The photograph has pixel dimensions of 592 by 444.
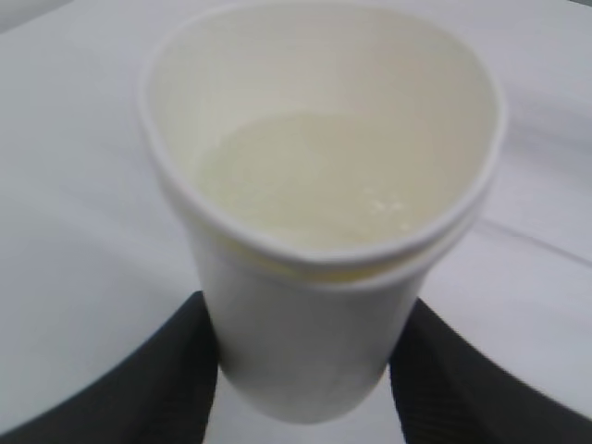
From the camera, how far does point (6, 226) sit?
10.03 inches

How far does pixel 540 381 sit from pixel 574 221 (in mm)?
119

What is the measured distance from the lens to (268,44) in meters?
0.118

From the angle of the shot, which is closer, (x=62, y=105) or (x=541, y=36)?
(x=62, y=105)

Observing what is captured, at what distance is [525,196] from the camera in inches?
11.71

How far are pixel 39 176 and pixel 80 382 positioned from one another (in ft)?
0.470

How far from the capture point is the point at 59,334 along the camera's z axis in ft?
0.699

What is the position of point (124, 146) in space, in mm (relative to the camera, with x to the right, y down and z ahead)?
(-116, -41, 309)

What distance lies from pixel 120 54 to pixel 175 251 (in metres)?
0.223

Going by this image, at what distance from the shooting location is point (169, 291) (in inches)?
9.18

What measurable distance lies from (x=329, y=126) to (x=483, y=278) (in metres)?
0.160

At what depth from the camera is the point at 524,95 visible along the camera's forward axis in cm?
38.2

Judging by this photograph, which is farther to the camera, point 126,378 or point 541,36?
point 541,36

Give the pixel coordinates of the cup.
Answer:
[314, 231]

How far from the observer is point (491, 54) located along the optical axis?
427 mm

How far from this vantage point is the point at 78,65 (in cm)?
37.5

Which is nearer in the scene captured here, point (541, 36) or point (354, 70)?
point (354, 70)

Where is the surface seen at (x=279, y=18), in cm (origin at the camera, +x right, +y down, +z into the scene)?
(-0.4, -4.7, 11.5)
